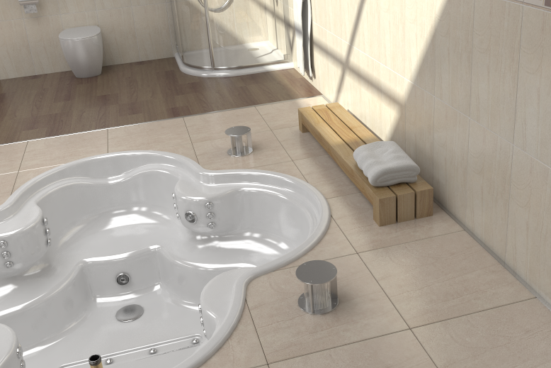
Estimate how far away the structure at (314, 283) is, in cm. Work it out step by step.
Edge pixels: (316, 260), (316, 314)
Physical size ≈ 19.6 cm
Size in the image = 314 - 260 = 54 px
Focal length ≈ 630 px
Depth = focal length · physical size / size in the image = 630 · 19.6 / 54 = 228.7 cm
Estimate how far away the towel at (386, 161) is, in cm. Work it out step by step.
Edge pixels: (357, 165), (418, 165)
Physical size ≈ 28.3 cm
Size in the image = 418 - 357 = 61 px
Depth = focal length · physical size / size in the image = 630 · 28.3 / 61 = 292.3 cm
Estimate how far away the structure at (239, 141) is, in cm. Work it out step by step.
Edge pixels: (239, 125), (239, 156)
Physical size ≈ 17.7 cm
Size in the image = 156 - 125 = 31 px
Depth = focal length · physical size / size in the image = 630 · 17.7 / 31 = 359.7 cm
